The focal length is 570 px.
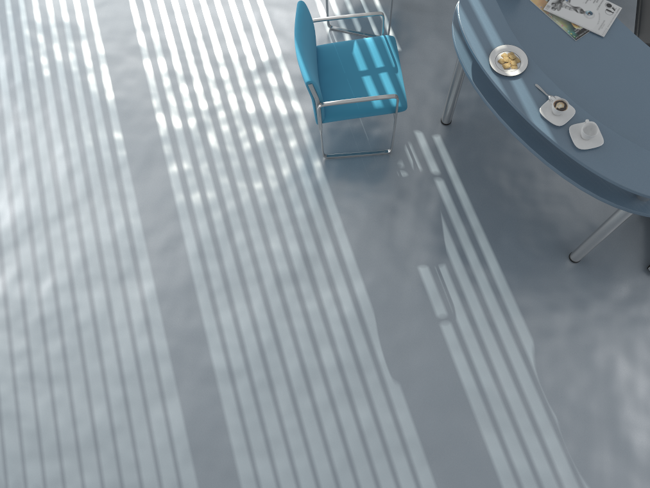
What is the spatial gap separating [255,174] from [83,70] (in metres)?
1.36

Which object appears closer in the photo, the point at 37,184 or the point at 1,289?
the point at 1,289

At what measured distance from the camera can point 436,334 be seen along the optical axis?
114 inches

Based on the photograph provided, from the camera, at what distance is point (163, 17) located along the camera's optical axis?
3708 mm

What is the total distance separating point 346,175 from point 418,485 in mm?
1654

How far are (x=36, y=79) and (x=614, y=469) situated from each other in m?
3.89

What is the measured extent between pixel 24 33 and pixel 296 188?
214 cm

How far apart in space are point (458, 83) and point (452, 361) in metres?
1.43

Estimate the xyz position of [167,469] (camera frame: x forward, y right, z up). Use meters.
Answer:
(2.72, -0.76, -1.08)

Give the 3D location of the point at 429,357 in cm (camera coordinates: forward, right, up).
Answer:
(286, 53, -57)

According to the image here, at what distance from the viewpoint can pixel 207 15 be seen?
370 centimetres

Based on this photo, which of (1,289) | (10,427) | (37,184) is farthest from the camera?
(37,184)

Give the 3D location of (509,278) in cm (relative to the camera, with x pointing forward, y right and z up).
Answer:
(298, 97, -18)

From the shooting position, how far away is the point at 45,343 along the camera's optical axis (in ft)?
9.75

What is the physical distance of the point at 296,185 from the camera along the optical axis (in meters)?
3.23

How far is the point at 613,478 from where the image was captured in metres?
2.62

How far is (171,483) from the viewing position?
270 cm

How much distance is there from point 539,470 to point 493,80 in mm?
1781

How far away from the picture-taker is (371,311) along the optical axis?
2954mm

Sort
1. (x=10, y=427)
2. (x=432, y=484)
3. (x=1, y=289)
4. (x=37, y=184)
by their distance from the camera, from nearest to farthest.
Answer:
(x=432, y=484), (x=10, y=427), (x=1, y=289), (x=37, y=184)

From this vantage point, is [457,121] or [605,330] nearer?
[605,330]

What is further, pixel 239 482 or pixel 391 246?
pixel 391 246

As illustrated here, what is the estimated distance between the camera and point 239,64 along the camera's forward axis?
3.55 m
